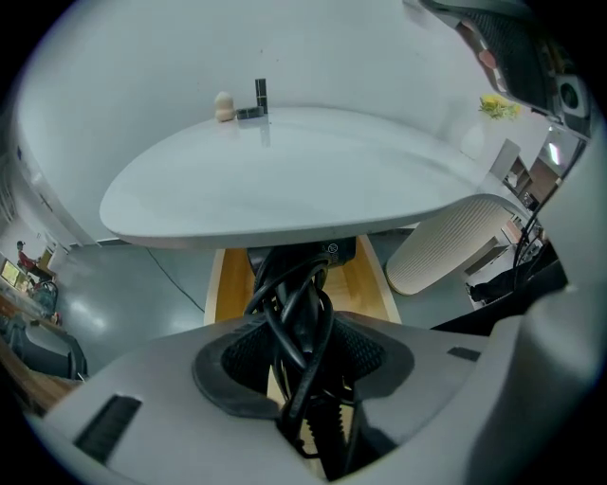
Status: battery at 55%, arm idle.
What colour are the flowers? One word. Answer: Yellow
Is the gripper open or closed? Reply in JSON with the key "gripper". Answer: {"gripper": "open"}
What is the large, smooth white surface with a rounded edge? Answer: A table top
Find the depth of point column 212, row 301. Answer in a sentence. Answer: In this image, the depth of point column 212, row 301 is roughly 15.5 centimetres.
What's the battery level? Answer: 55%
